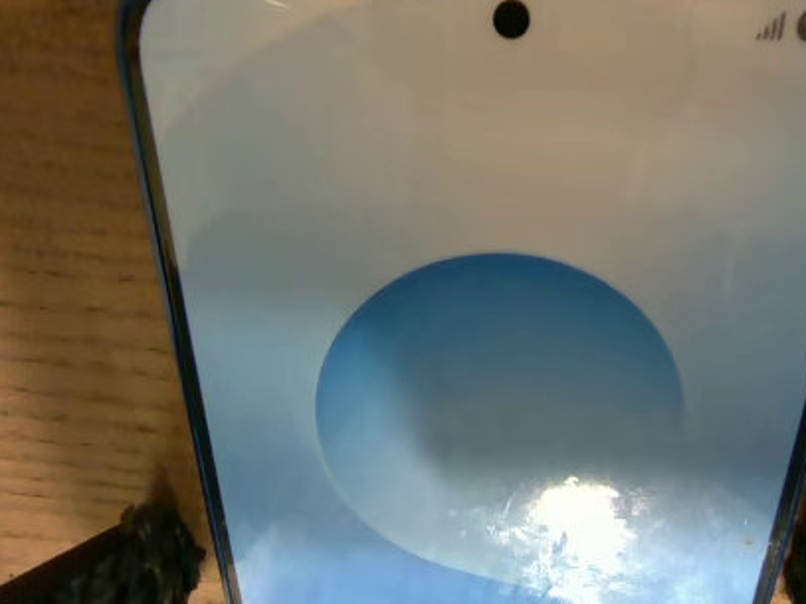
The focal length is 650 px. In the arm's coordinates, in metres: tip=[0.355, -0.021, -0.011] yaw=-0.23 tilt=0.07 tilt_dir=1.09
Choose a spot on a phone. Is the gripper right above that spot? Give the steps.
Phone: at (515, 179)
Spot straight below the gripper: (482, 555)
Offset right in the picture ~ 0.003 m
Offset up in the picture ~ 0.057 m
Picture right, in the arm's axes = (cos(yaw), sin(yaw)) = (cos(-0.23), sin(-0.23)) = (0.974, -0.228)
Picture up, in the arm's axes = (-sin(yaw), cos(yaw)) = (0.228, 0.974)
Move = offset right * picture right + offset up * picture up = 0.003 * (0.974, -0.228) + 0.057 * (0.228, 0.974) = (0.016, 0.055) m
Goal = tip + move = (0.355, -0.021) + (0.016, 0.055) = (0.371, 0.034) m
Distance to move = sqrt(0.016**2 + 0.055**2) = 0.057 m
Lined up (within 0.02 m)? 0.057 >= 0.02, so no
